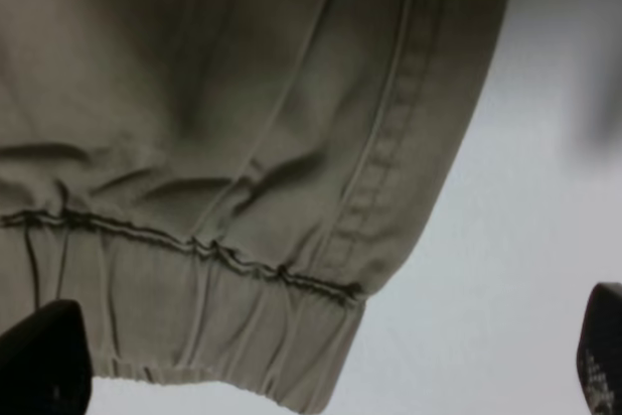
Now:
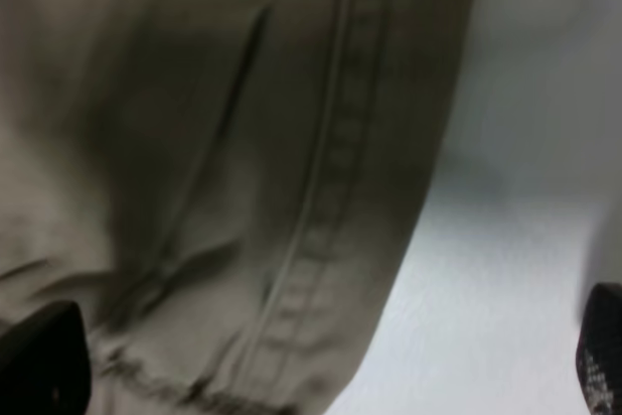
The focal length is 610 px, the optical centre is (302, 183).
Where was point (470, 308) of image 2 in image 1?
[502, 203]
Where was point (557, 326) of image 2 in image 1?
[568, 216]
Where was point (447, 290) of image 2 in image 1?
[484, 189]
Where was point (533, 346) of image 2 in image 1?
[549, 231]
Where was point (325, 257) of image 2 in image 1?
[390, 164]
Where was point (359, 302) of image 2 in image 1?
[415, 200]
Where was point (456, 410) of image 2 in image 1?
[485, 284]
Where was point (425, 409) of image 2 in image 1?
[460, 284]
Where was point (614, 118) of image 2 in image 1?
out of view
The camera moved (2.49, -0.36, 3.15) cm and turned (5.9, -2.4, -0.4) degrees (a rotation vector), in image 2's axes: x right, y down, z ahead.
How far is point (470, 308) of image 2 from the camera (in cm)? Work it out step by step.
Match in image 1: (502, 203)
Lens distortion: small
Corrected for the turn = (502, 203) rotated by (-5.9, 2.4, 0.4) degrees = (532, 269)
Parallax in x = 532 − 470 = 62 px
Pixels from centre = 532 − 302 = 230 px
Depth = (focal length × move right − pixels from centre × move ahead) ÷ parallax = (610 × 2.49 − 230 × 3.15) ÷ 62 = (1518.9 − 724.5) ÷ 62 = 794.4 ÷ 62 = 12.8 cm
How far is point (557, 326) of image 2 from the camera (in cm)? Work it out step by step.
Match in image 1: (568, 216)
Lens distortion: small
Corrected for the turn = (568, 216) rotated by (-5.9, 2.4, 0.4) degrees = (602, 283)
Parallax in x = 602 − 557 = 45 px
Pixels from centre = 602 − 302 = 300 px
Depth = (focal length × move right − pixels from centre × move ahead) ÷ parallax = (610 × 2.49 − 300 × 3.15) ÷ 45 = (1518.9 − 945) ÷ 45 = 573.9 ÷ 45 = 12.8 cm
